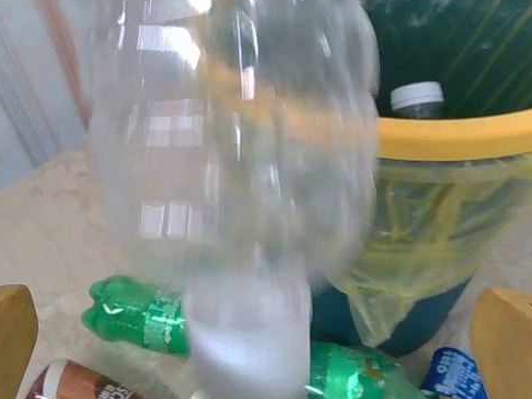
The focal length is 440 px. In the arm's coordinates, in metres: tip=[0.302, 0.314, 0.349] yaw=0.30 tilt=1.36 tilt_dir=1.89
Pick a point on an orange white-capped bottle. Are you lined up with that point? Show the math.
Orange white-capped bottle: pixel (68, 391)
Going straight down, the gripper lands: below the picture
Error right in the picture ≈ -0.167 m
Error up in the picture ≈ 0.095 m
Picture right, in the arm's axes = (cos(yaw), sin(yaw)) = (cos(0.30), sin(0.30)) = (0.955, 0.296)
Picture up, in the arm's axes = (-sin(yaw), cos(yaw)) = (-0.296, 0.955)
Move = error right × picture right + error up × picture up = -0.167 × (0.955, 0.296) + 0.095 × (-0.296, 0.955) = (-0.188, 0.041) m
Target = tip + move = (0.302, 0.314) + (-0.188, 0.041) = (0.114, 0.355) m
Distance to move = √((-0.188)² + 0.041²) = 0.192 m
Lined up (within 0.02 m)? 0.192 ≥ 0.02, so no
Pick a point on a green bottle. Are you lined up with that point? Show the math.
Green bottle: pixel (132, 312)
Going straight down, the gripper lands: below the picture
Error right in the picture ≈ -0.132 m
Error up in the picture ≈ 0.165 m
Picture right, in the arm's axes = (cos(yaw), sin(yaw)) = (cos(0.30), sin(0.30)) = (0.955, 0.296)
Picture up, in the arm's axes = (-sin(yaw), cos(yaw)) = (-0.296, 0.955)
Move = error right × picture right + error up × picture up = -0.132 × (0.955, 0.296) + 0.165 × (-0.296, 0.955) = (-0.175, 0.119) m
Target = tip + move = (0.302, 0.314) + (-0.175, 0.119) = (0.127, 0.433) m
Distance to move = √((-0.175)² + 0.119²) = 0.212 m
Lined up (within 0.02 m)? 0.212 ≥ 0.02, so no
